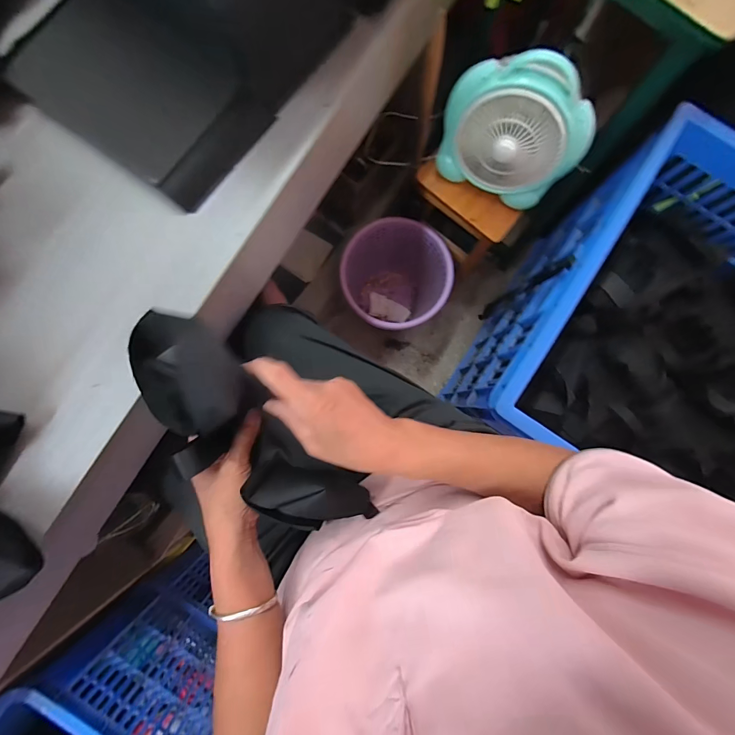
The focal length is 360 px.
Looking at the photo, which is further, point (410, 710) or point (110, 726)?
point (110, 726)

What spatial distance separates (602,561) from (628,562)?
13 mm

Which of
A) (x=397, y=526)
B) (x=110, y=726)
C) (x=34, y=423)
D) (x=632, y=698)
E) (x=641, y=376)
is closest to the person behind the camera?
(x=632, y=698)

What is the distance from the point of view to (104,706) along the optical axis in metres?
0.534

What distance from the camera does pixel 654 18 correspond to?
0.477 metres

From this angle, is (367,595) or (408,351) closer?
(367,595)

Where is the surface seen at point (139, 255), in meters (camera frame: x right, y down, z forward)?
(-0.260, -0.128, 0.413)

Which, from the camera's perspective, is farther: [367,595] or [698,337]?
[698,337]

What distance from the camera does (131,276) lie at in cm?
40.8

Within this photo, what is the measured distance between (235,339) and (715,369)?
2.966 ft

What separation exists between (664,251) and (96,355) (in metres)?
0.957

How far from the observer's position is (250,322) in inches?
20.05

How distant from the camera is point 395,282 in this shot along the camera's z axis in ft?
3.832

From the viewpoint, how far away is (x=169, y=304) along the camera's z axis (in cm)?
40.7

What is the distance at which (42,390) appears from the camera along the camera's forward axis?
0.388 meters

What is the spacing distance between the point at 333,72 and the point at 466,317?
2.781 feet

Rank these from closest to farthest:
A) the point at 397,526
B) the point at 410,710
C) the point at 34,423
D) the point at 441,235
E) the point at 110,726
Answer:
the point at 410,710 → the point at 397,526 → the point at 34,423 → the point at 110,726 → the point at 441,235

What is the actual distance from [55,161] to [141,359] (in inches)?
11.06

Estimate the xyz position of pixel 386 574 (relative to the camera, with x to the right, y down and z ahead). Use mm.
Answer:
(15, 165, 288)

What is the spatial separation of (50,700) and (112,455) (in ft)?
1.262

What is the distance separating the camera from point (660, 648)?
6.12 inches

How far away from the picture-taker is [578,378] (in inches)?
28.24

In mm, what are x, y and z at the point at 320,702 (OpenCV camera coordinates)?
(-31, 216, 233)
